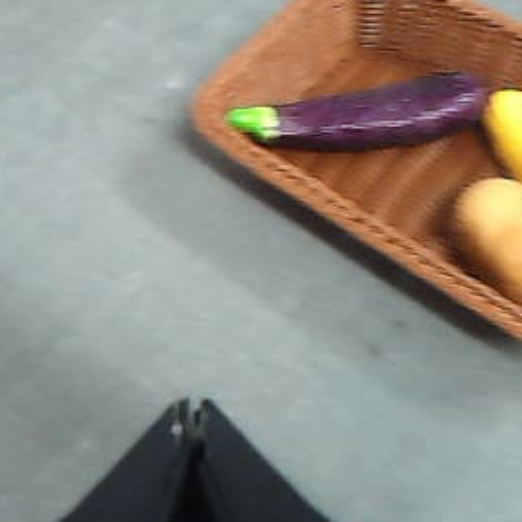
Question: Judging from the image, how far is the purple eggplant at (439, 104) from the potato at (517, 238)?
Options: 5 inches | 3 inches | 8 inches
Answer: 5 inches

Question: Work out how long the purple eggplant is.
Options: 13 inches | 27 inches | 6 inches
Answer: 6 inches

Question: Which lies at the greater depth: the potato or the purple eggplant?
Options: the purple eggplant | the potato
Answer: the purple eggplant

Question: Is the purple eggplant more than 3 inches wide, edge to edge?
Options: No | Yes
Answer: No

